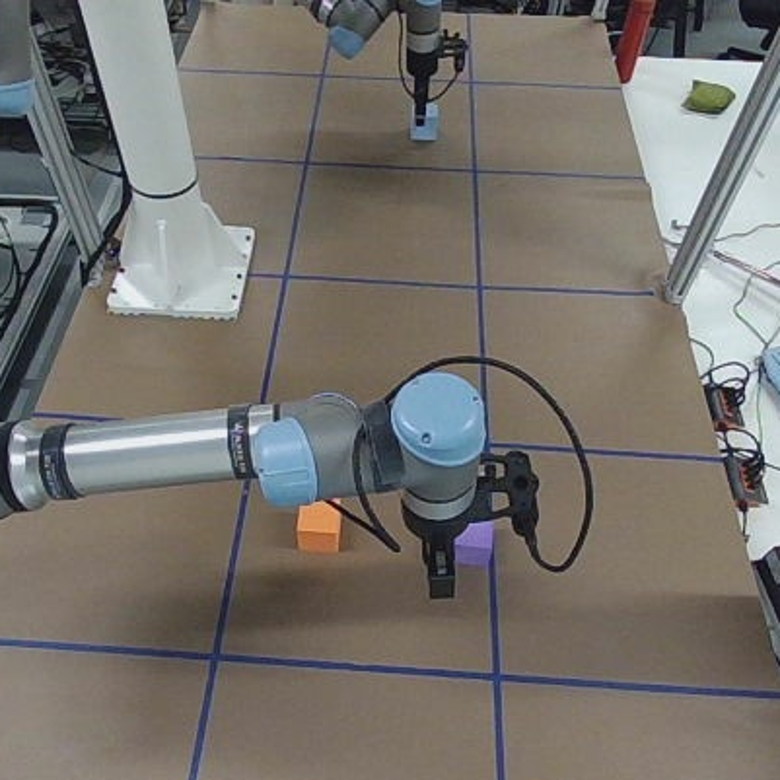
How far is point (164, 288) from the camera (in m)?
1.421
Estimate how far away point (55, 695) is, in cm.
99.1
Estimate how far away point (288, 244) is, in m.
1.543
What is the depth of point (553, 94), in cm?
189.7
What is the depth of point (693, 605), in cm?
106.7
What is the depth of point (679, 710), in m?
0.980
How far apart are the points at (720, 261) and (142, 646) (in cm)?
149.6
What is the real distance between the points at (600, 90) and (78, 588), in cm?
179.3
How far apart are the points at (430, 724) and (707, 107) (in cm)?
192.8
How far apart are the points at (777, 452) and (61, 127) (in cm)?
141.6
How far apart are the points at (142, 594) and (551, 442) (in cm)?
71.7
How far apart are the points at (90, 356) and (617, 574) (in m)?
1.002
